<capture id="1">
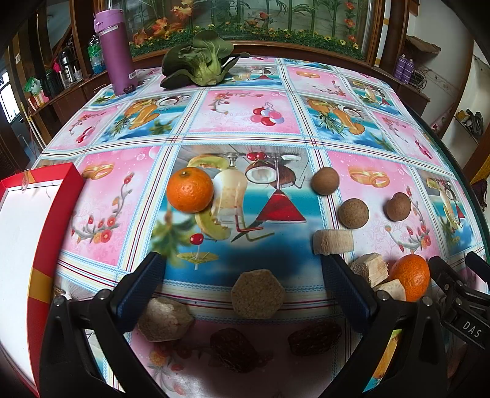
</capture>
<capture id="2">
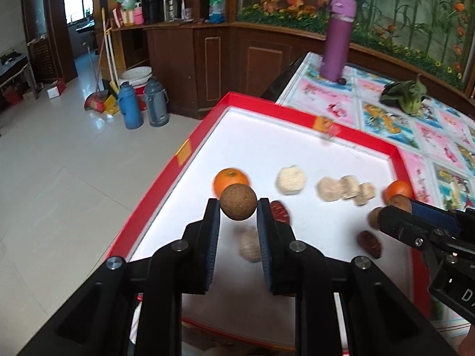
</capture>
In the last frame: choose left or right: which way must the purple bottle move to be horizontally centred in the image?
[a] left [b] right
[a]
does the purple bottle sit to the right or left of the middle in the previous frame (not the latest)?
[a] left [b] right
[a]
